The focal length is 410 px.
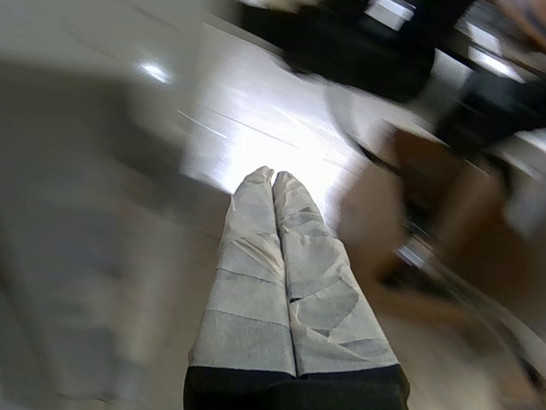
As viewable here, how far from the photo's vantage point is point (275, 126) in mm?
1845

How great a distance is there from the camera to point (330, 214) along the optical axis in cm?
163.4

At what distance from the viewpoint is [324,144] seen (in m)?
1.863

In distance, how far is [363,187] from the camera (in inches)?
56.98

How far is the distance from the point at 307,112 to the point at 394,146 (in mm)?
673

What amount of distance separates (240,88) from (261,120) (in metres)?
0.220

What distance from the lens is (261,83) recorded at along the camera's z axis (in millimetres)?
1993

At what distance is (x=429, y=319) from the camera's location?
55.36 inches

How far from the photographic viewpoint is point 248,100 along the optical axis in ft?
6.237

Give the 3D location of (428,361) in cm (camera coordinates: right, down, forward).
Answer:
(48.3, 49.0, 133.7)

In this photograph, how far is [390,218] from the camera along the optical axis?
4.010ft

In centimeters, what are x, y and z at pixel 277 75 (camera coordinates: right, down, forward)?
(1.2, -65.2, 206.0)

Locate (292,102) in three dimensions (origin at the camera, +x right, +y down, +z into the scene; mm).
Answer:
(82, -492, 1974)

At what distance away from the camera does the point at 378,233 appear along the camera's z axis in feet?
4.216
